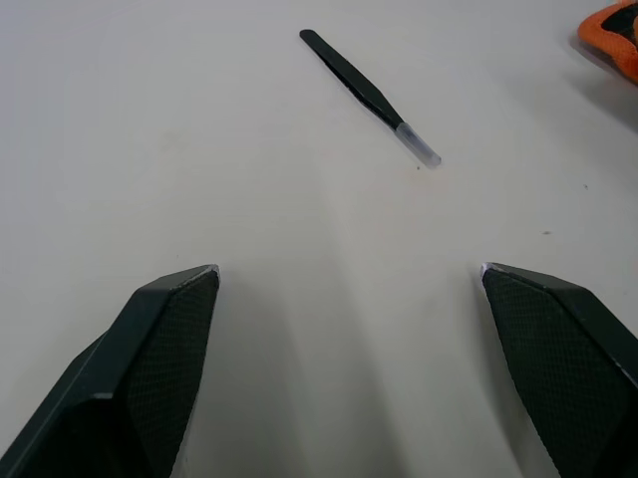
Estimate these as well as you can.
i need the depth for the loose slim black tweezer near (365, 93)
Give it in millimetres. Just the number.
145
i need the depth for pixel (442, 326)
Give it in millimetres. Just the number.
98
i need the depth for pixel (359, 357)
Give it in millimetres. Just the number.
94
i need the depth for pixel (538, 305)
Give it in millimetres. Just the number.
76
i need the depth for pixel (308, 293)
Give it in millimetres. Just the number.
103
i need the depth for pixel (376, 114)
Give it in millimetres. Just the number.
143
